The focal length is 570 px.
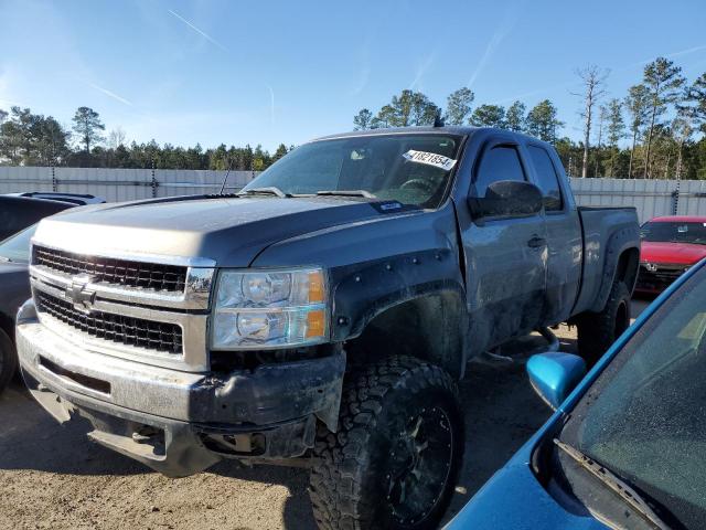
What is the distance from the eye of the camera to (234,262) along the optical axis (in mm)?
2168

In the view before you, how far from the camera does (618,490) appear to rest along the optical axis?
4.43 feet

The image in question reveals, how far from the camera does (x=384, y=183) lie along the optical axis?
3.49m

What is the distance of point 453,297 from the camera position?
9.79ft

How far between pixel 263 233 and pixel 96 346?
926 mm

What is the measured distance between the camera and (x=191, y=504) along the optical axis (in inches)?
124

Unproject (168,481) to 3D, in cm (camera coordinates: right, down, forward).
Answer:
(-110, 129, 342)

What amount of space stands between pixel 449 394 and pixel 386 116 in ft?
172

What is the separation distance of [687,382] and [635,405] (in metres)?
0.20

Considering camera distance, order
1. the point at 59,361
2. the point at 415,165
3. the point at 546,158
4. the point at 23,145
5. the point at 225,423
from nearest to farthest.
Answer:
the point at 225,423
the point at 59,361
the point at 415,165
the point at 546,158
the point at 23,145

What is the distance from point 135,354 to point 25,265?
9.92 ft

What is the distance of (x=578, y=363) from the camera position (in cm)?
192

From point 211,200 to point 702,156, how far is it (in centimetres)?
5941

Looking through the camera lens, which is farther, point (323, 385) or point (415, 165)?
point (415, 165)

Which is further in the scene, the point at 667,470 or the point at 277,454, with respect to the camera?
the point at 277,454

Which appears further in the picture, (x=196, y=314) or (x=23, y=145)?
(x=23, y=145)

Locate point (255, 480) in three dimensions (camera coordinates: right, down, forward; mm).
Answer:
(-589, 1301, 3457)

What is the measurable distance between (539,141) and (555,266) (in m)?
1.12

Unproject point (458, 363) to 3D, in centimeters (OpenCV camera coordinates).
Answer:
(57, 54, 313)

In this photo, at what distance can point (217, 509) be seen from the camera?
10.2 ft

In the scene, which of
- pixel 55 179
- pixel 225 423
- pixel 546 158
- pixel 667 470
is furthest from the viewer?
pixel 55 179

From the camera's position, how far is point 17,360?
4.61 m

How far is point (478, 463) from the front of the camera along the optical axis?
143 inches
